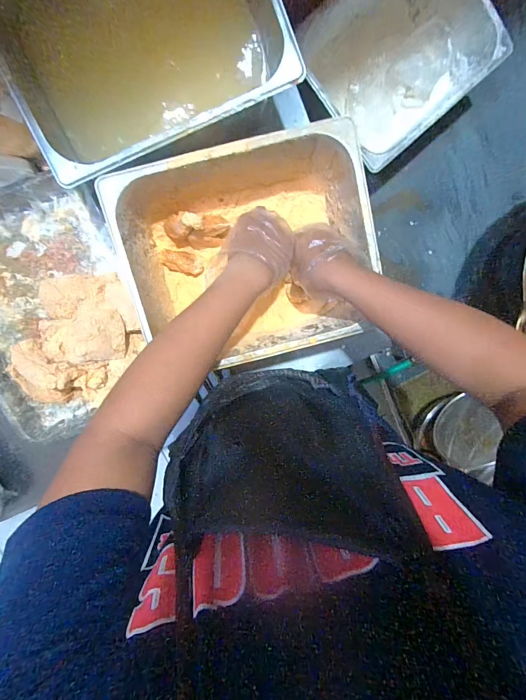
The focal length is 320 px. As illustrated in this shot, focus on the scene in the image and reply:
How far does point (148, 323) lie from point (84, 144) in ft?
1.161

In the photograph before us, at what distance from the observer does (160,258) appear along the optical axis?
515mm

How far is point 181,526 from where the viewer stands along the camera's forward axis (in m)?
0.292

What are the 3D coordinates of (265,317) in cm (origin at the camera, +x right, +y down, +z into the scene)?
(0.4, -5.6, 55.2)

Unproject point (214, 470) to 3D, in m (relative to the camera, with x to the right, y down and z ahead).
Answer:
(-0.050, 0.126, 0.338)

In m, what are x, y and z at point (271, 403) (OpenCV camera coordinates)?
(0.010, 0.069, 0.410)

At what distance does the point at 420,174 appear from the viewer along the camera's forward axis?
0.747m

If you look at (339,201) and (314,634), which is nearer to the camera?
(314,634)

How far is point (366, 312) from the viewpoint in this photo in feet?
1.336

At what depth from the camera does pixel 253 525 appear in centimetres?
31.4

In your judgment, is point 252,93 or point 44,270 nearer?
point 252,93

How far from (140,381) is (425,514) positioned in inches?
10.50

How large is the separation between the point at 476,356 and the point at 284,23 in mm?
434

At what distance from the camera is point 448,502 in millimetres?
219

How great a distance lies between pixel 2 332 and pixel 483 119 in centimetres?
98.9

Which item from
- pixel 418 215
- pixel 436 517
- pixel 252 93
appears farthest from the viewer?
pixel 418 215

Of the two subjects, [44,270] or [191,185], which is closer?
[191,185]

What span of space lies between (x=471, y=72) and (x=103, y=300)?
80.6 centimetres

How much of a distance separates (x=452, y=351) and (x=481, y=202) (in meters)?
0.551

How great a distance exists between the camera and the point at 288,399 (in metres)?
0.415

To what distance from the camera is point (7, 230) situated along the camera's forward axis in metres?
0.518

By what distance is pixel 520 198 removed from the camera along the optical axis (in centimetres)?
66.2

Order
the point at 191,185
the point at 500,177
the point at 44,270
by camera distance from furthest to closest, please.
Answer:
the point at 500,177 → the point at 44,270 → the point at 191,185
